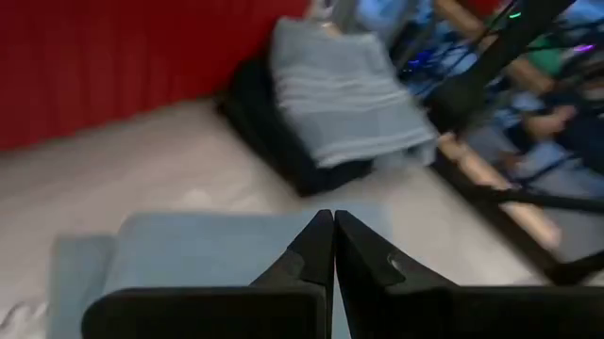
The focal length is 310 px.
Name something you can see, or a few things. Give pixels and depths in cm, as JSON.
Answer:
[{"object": "dark garment", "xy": [284, 141], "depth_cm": 42.2}]

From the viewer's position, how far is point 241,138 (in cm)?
46.5

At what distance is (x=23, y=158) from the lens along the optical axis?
319 millimetres

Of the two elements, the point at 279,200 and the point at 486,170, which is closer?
the point at 279,200

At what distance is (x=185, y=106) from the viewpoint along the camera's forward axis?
45.7 centimetres

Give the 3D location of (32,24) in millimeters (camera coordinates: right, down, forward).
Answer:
(-204, -111, 227)

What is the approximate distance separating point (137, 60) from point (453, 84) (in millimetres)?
488

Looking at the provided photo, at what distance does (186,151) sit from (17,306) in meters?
0.232

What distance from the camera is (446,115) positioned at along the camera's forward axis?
54.0cm

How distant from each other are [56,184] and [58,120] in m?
0.070

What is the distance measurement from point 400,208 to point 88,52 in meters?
0.472

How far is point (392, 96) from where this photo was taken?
0.496 metres

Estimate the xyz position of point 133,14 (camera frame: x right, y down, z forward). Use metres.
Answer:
(-0.158, -0.146, 0.280)

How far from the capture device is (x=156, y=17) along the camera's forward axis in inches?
11.82

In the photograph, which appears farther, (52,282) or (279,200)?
(279,200)

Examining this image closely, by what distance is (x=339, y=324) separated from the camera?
342 millimetres

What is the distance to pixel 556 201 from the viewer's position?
516 millimetres

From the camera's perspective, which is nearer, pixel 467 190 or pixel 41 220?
pixel 41 220
